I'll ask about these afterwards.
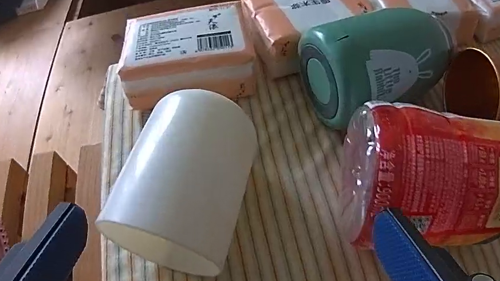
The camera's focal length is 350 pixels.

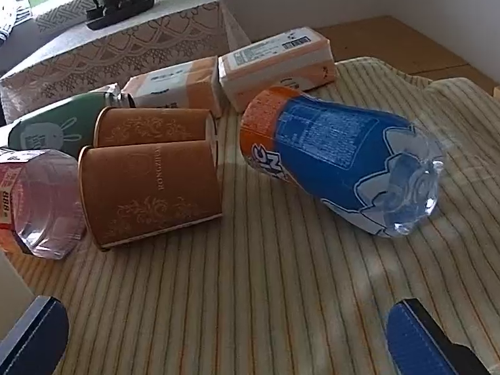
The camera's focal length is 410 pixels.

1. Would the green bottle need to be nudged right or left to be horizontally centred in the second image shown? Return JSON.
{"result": "right"}
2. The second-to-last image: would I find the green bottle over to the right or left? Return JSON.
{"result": "right"}
